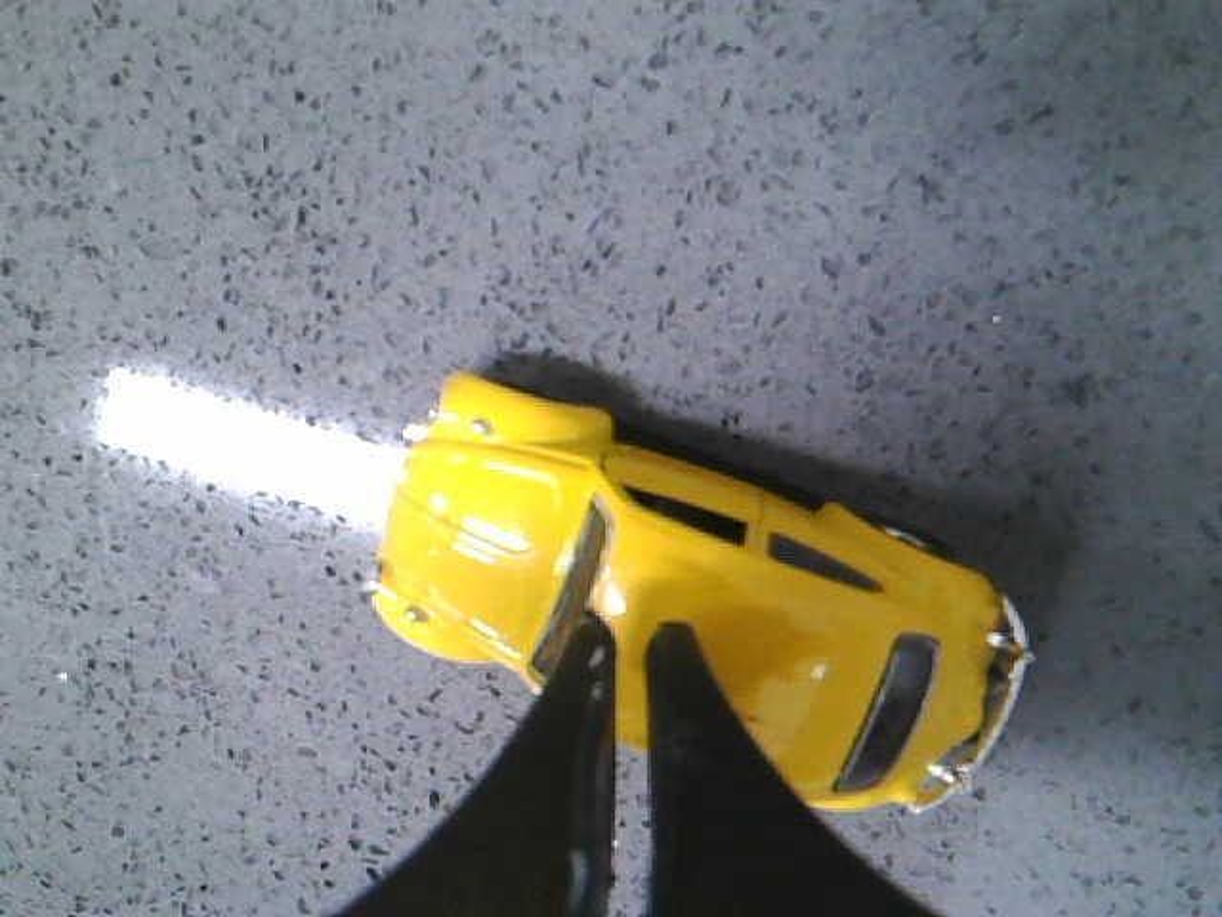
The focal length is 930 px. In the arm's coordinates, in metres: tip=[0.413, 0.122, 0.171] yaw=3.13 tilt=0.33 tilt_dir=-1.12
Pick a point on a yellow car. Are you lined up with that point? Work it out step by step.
Yellow car: pixel (867, 658)
Spot straight below the gripper: (636, 660)
Gap right in the picture ≈ 0.032 m
Gap up in the picture ≈ -0.003 m
Picture right, in the arm's axes = (cos(yaw), sin(yaw)) = (cos(3.13), sin(3.13)) = (-1.000, 0.012)
Picture up, in the arm's axes = (-sin(yaw), cos(yaw)) = (-0.012, -1.000)
Move = gap right × picture right + gap up × picture up = 0.032 × (-1.000, 0.012) + (-0.003) × (-0.012, -1.000) = (-0.032, 0.003) m
New position = tip + move = (0.413, 0.122) + (-0.032, 0.003) = (0.381, 0.125) m
Length of the move = √((-0.032)² + 0.003²) = 0.032 m
Lined up (within 0.02 m)? 0.032 ≥ 0.02, so no
